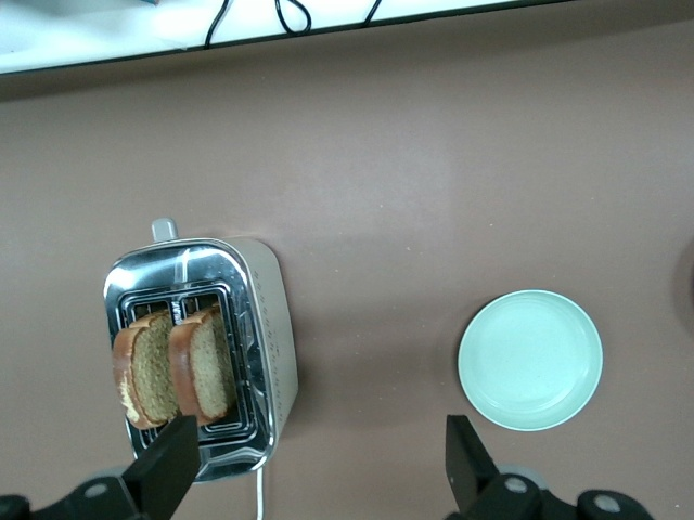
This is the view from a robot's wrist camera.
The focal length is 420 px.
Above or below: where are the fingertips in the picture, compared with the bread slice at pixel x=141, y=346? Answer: Below.
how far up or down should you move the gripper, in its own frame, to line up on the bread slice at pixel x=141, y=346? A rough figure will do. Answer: 35 mm down.
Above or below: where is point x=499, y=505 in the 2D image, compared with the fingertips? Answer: Below.
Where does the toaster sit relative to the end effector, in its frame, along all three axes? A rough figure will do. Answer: 159 mm to the left, 29 mm up, 252 mm forward.
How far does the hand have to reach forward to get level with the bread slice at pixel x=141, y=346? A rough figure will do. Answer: 228 mm.
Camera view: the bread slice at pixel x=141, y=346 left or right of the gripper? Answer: Left.
